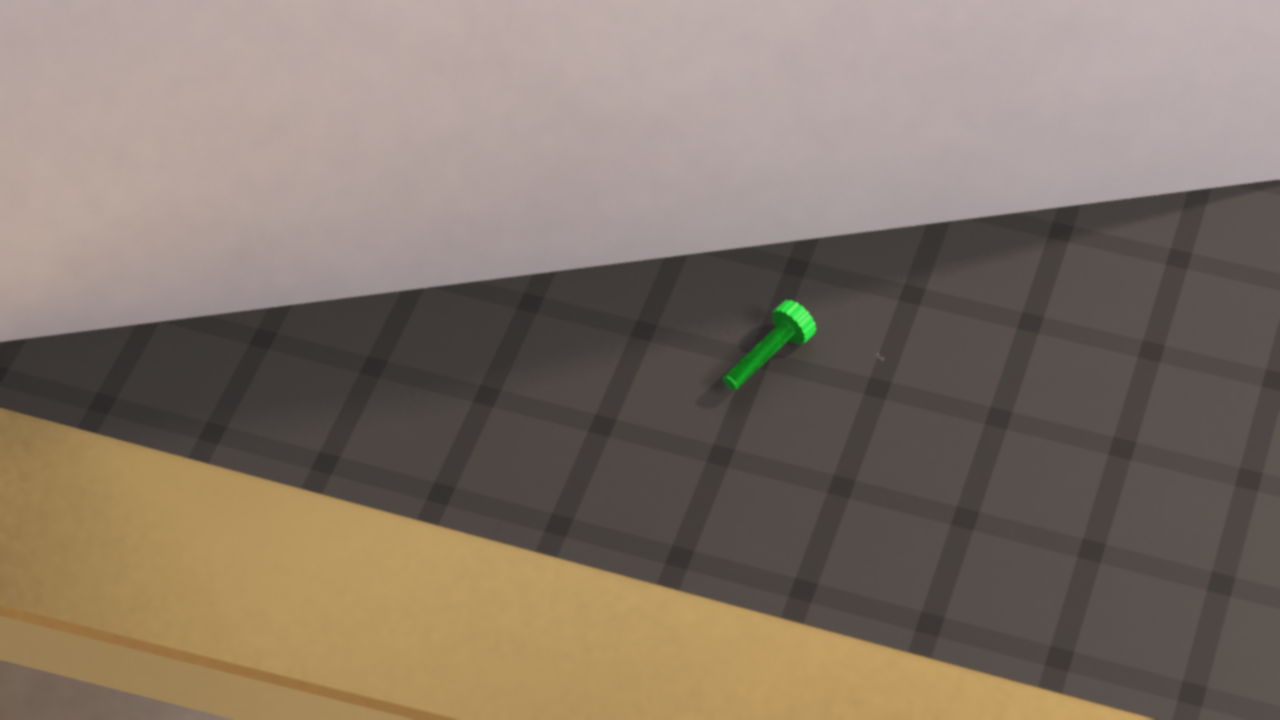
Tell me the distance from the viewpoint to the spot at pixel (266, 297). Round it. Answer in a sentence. It's roughly 0.75m from the lens.
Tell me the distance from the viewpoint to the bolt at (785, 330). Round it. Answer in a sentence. It's roughly 0.73m from the lens.
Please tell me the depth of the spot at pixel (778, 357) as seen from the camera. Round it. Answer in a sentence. It's roughly 0.74m from the lens.
